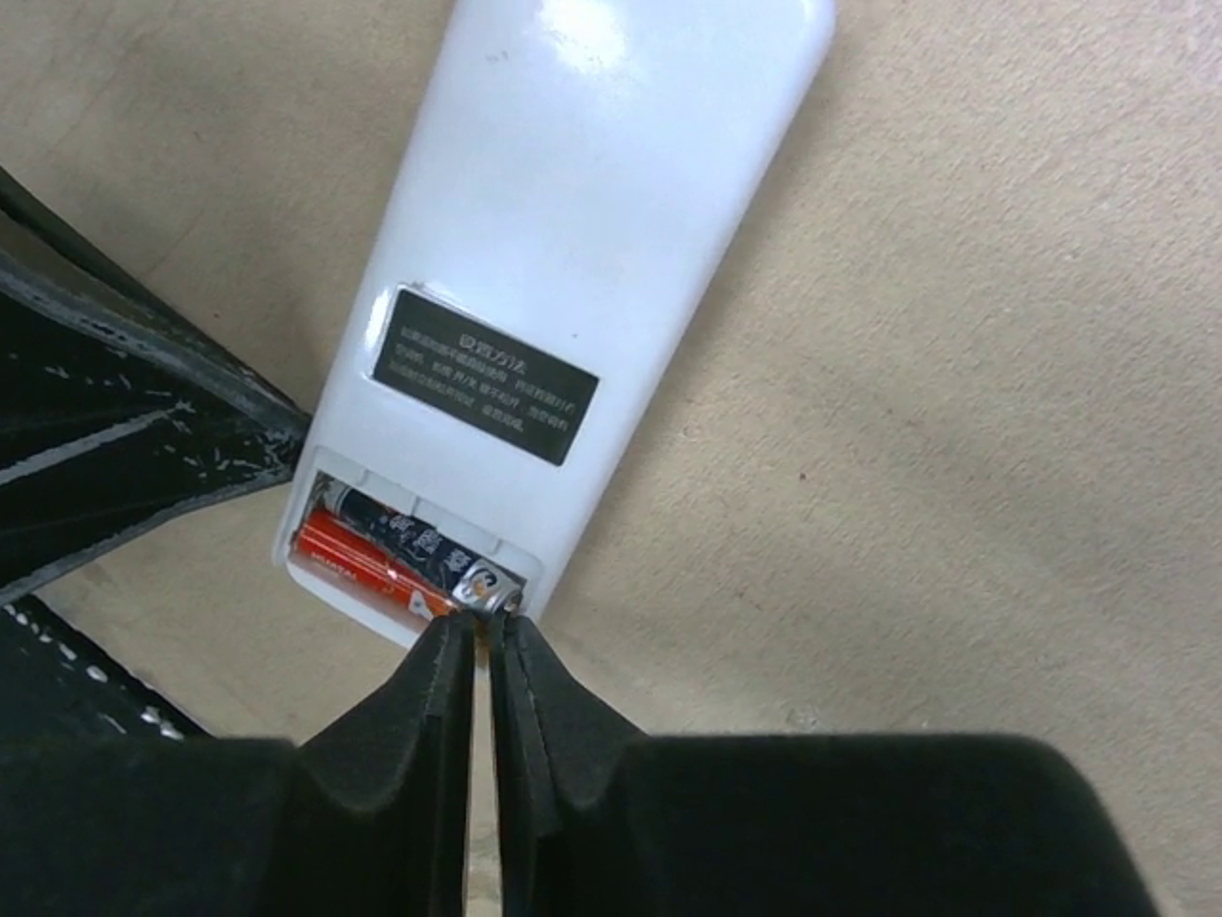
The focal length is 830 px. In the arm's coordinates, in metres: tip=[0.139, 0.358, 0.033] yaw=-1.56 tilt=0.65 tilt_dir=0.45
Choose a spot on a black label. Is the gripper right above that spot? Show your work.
Black label: at (463, 367)
Where the gripper would land: (516, 575)
Offset right in the picture: about -0.004 m
Offset up in the picture: about 0.044 m
Picture right, in the arm's axes = (cos(yaw), sin(yaw)) = (cos(-1.56), sin(-1.56)) = (0.011, -1.000)
Picture up, in the arm's axes = (-sin(yaw), cos(yaw)) = (1.000, 0.011)
Move = offset right * picture right + offset up * picture up = -0.004 * (0.011, -1.000) + 0.044 * (1.000, 0.011) = (0.044, 0.004) m
Target = tip + move = (0.139, 0.358) + (0.044, 0.004) = (0.183, 0.362) m
Distance to move = sqrt(0.044^2 + 0.004^2) = 0.044 m
Lined up (within 0.02 m)? 0.044 >= 0.02, so no
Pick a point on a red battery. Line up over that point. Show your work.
Red battery: at (333, 545)
Where the gripper would land: (516, 575)
Offset right in the picture: about -0.032 m
Offset up in the picture: about 0.008 m
Picture right, in the arm's axes = (cos(yaw), sin(yaw)) = (cos(-1.56), sin(-1.56)) = (0.011, -1.000)
Picture up, in the arm's axes = (-sin(yaw), cos(yaw)) = (1.000, 0.011)
Move = offset right * picture right + offset up * picture up = -0.032 * (0.011, -1.000) + 0.008 * (1.000, 0.011) = (0.008, 0.032) m
Target = tip + move = (0.139, 0.358) + (0.008, 0.032) = (0.147, 0.390) m
Distance to move = sqrt(0.008^2 + 0.032^2) = 0.033 m
Lined up before moving (within 0.02 m)? 0.033 >= 0.02, so no
